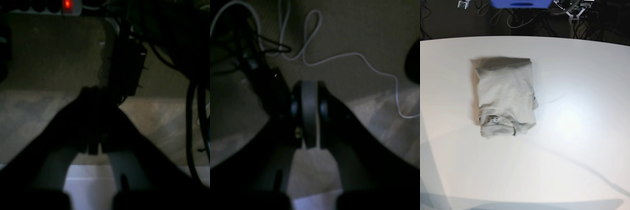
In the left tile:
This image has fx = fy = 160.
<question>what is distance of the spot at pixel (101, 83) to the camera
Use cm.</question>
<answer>65.6</answer>
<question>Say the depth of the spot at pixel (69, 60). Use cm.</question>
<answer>58.7</answer>
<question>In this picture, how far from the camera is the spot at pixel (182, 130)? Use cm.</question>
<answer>91.0</answer>
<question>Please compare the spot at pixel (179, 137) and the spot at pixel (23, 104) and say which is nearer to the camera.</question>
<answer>spot at pixel (23, 104)</answer>
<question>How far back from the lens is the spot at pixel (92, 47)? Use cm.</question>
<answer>56.6</answer>
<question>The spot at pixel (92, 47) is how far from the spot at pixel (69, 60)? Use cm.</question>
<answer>9.8</answer>
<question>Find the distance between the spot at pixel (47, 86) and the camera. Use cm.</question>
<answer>63.9</answer>
